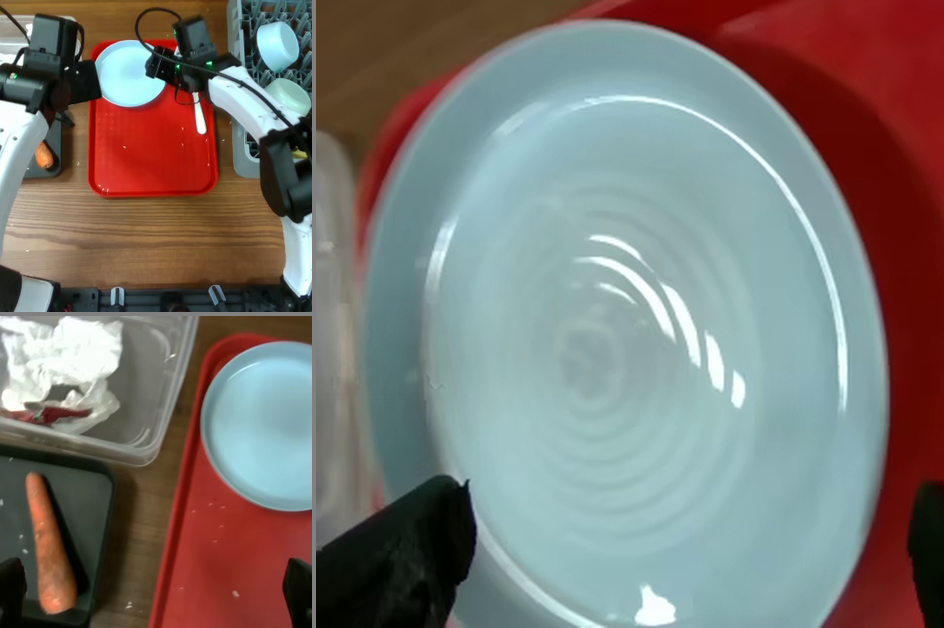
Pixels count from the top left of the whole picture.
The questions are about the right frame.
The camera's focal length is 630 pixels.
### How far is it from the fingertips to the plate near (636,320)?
~8.7 centimeters

